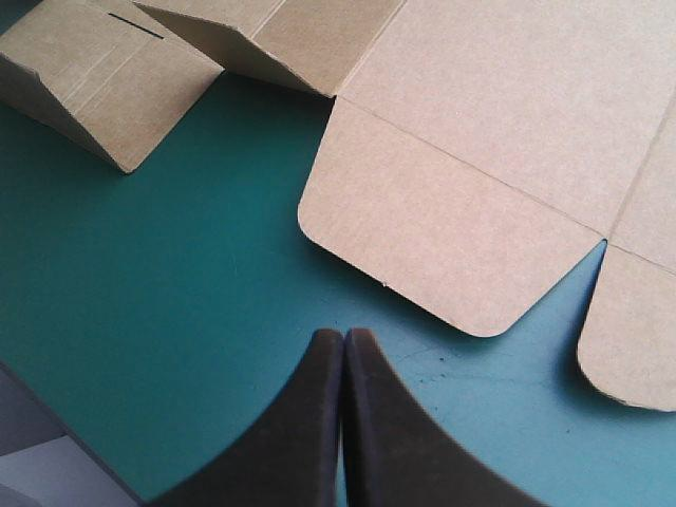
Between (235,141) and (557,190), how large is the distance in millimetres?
205

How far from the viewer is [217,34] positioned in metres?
0.29

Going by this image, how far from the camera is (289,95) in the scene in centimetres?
36.5

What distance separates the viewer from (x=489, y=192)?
30.2 centimetres

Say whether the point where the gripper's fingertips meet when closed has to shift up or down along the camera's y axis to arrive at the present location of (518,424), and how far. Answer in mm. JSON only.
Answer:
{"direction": "down", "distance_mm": 64}

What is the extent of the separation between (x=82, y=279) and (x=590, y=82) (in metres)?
0.34

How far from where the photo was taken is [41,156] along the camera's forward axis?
0.36 meters

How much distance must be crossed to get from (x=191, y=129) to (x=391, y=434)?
31.8 cm

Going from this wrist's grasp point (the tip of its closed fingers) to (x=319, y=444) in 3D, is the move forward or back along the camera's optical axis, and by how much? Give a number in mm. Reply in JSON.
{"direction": "back", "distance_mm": 48}

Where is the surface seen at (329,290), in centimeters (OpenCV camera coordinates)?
(-0.5, 3.6, 30.0)

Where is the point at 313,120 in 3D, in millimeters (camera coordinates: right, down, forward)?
(-16, -73, 353)

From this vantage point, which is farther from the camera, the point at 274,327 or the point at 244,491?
the point at 274,327

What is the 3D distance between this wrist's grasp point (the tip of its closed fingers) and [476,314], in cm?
16.3

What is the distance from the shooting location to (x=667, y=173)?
0.30 meters

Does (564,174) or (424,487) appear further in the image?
(564,174)

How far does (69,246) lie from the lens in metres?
0.33

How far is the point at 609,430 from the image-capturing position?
255 mm

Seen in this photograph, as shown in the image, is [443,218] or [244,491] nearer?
[244,491]

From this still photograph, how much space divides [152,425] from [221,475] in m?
0.24

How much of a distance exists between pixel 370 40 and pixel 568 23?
13.4cm

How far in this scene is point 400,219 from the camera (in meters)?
0.30

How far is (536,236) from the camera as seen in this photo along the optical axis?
288mm

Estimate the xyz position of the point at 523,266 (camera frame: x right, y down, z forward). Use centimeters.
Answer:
(10.0, 2.0, 28.0)

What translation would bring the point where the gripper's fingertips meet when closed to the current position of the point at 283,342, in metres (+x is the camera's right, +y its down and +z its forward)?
(-0.031, 0.031, 0.167)

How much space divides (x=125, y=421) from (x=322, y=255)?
0.14 m
